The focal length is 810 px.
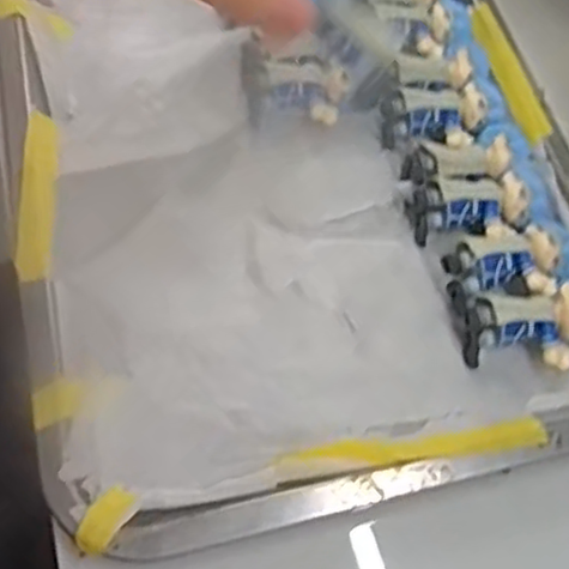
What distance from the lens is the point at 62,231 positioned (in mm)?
364

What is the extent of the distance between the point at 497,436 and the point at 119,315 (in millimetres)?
164

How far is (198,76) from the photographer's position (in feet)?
1.31

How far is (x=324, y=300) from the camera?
1.191 ft

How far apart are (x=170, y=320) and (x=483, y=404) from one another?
0.14m

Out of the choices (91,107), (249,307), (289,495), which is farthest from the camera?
(91,107)

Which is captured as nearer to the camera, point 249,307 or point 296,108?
point 249,307

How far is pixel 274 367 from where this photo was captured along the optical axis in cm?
34.6

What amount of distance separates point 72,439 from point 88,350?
0.123 feet

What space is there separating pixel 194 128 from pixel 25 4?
0.396 ft

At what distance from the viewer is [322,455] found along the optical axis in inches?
12.80

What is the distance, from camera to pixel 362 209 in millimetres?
385

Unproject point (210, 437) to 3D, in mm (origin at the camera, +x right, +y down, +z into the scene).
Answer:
(-29, 60, 327)

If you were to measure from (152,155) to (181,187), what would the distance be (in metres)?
0.02

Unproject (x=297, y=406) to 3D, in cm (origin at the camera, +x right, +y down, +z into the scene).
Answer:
(0.6, 4.9, 33.8)

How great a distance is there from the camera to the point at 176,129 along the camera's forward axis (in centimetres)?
38.2

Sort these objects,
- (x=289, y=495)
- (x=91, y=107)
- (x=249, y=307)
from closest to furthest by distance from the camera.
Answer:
(x=289, y=495)
(x=249, y=307)
(x=91, y=107)

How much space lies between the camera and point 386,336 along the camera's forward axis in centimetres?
36.0

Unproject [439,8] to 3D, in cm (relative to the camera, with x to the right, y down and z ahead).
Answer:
(8.2, -14.7, 42.1)

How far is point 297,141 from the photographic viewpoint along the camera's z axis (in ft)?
1.33

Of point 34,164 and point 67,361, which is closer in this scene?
point 67,361

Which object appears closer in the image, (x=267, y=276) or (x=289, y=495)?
(x=289, y=495)

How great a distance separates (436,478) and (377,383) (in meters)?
0.05
